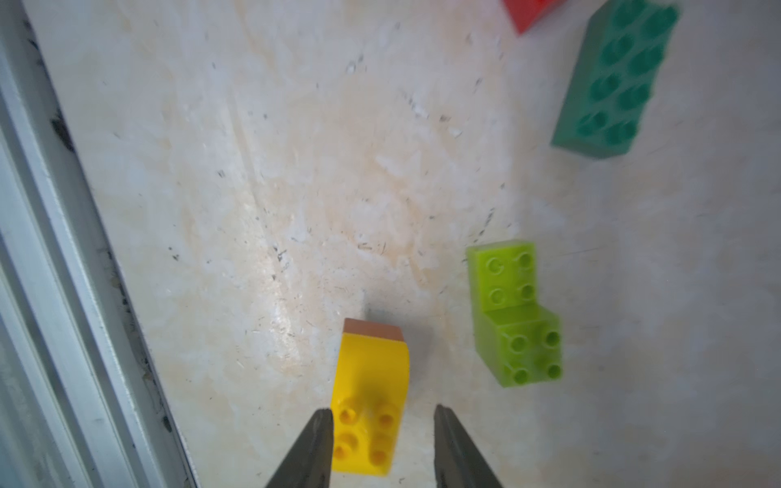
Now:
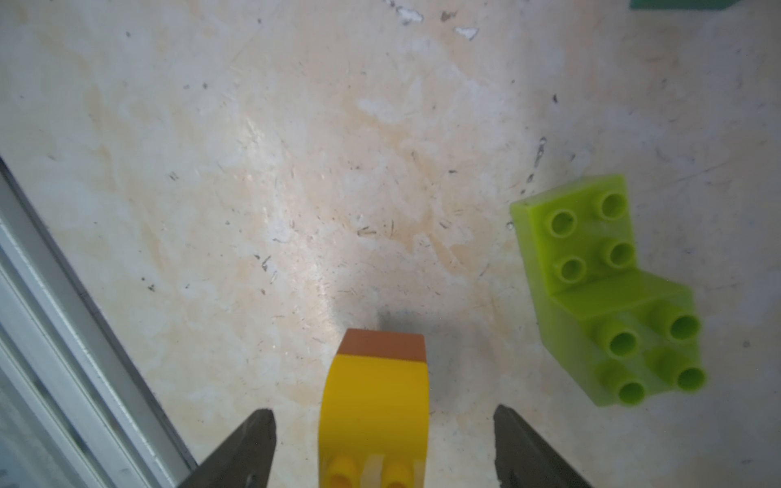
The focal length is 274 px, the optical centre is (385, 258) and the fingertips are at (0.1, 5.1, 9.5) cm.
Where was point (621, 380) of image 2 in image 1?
[515, 368]
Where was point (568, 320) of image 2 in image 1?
[491, 327]
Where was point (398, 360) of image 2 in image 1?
[390, 340]
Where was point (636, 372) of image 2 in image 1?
[524, 363]
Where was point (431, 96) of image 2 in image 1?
[426, 165]
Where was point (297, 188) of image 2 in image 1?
[319, 204]
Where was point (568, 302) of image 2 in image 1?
[492, 317]
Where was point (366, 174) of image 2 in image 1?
[372, 206]
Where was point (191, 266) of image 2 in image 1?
[217, 246]
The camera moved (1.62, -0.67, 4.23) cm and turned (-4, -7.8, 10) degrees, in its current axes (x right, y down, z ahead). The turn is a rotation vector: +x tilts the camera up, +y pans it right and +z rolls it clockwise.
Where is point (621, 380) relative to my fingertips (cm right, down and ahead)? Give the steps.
Same point in image 1: (515, 368)
Lens distortion: small, but non-square pixels can throw off triangulation
Depth ≈ 8.5 cm
Right of the camera ≈ 7.3 cm
Down from the camera ≈ 3.5 cm
Offset = (right, down, depth) - fingertips = (7.3, 3.5, 8.5) - (0.1, 5.1, 9.5) = (7.2, -1.6, -1.0) cm
Is that point where the fingertips would close? no
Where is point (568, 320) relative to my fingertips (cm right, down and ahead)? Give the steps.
Same point in image 1: (491, 327)
Lens distortion: small, but non-square pixels can throw off triangulation
Depth ≈ 9.3 cm
Right of the camera ≈ 6.3 cm
Down from the camera ≈ 1.9 cm
Offset = (right, down, depth) - fingertips = (6.3, 1.9, 9.3) - (0.1, 5.1, 9.5) = (6.2, -3.2, -0.2) cm
Is that point where the fingertips would close? no
